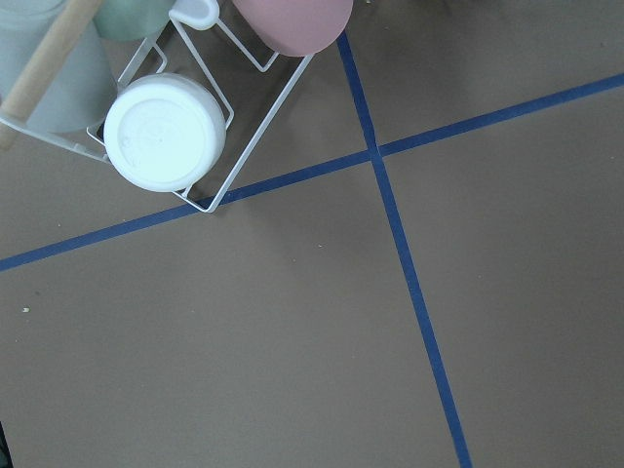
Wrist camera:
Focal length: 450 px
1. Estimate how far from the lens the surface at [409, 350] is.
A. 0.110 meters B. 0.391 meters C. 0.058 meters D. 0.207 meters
B.
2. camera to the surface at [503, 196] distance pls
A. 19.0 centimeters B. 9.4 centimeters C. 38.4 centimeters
C.
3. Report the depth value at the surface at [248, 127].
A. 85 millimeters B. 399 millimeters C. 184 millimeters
B.
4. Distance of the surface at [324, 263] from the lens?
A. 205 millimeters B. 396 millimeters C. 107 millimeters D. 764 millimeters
B.
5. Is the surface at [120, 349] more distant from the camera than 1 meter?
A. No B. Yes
A.
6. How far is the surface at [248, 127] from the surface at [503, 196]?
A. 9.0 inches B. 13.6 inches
A.
